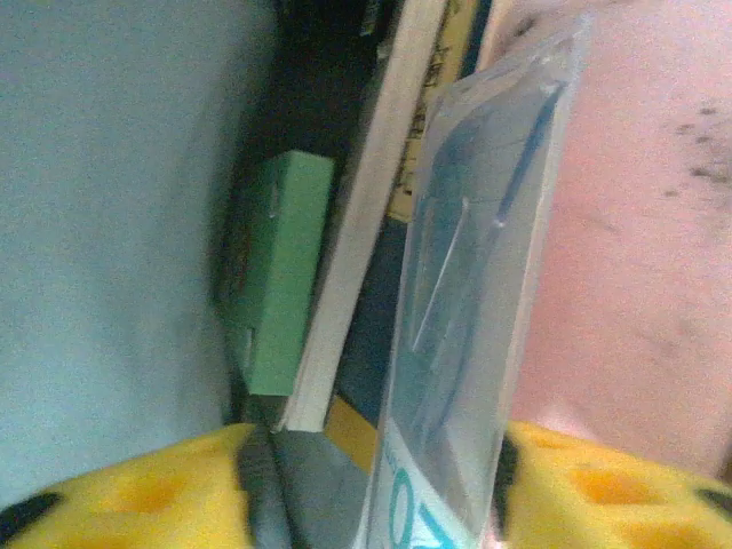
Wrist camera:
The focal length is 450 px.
Prompt: The spot at (604, 458): more than 0.12 metres from the lens or not?
a. No
b. Yes
Response: a

Prompt: What's the camera depth reading for the spot at (112, 476)?
a. 0.07 metres
b. 0.12 metres
Response: a

Prompt: camera to the spot at (606, 458) distance pls
a. 0.07 metres
b. 0.04 metres
Response: a

Prompt: If I'm looking through this camera, how far away is the spot at (132, 479)?
a. 0.03 metres
b. 0.07 metres
c. 0.05 metres
Response: b

Prompt: Tell me the distance from the camera to the spot at (615, 463).
a. 0.07 metres
b. 0.03 metres
Response: a

